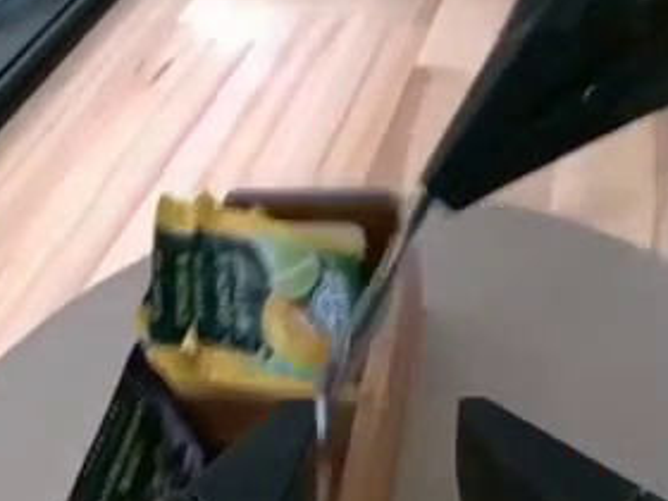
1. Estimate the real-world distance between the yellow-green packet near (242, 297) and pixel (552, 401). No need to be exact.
12 cm
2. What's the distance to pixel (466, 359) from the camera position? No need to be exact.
31 cm
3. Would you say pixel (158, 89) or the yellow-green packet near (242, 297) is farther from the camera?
pixel (158, 89)
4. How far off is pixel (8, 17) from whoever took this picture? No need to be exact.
254 cm
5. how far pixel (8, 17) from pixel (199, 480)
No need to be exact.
279 cm
